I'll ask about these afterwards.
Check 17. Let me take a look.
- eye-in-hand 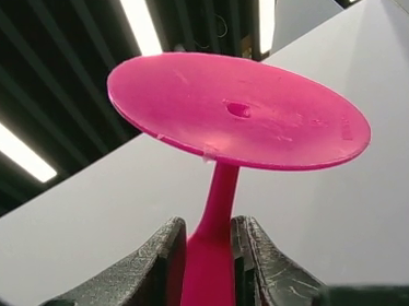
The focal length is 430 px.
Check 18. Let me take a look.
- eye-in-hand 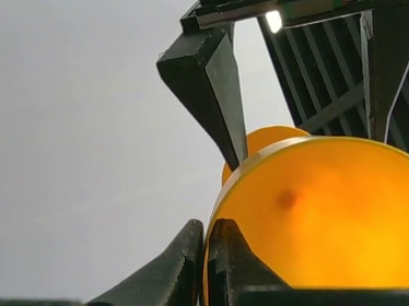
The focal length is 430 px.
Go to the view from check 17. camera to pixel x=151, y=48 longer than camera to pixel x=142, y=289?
yes
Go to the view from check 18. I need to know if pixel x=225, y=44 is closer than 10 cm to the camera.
no
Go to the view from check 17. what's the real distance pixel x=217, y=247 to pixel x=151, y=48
My estimate is 232.5 cm.
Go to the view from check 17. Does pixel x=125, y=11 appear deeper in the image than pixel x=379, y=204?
yes
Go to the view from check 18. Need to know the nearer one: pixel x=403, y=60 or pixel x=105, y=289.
Pixel x=403, y=60 is closest.
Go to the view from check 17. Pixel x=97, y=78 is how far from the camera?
Estimated at 242.1 cm.
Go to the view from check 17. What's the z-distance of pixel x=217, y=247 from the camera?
Close to 13.6 cm.
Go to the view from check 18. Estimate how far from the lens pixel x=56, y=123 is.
The camera is 72.4 cm from pixel x=56, y=123.
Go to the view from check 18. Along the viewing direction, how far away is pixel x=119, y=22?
The camera is 81.3 cm from pixel x=119, y=22.
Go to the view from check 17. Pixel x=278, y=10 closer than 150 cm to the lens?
yes
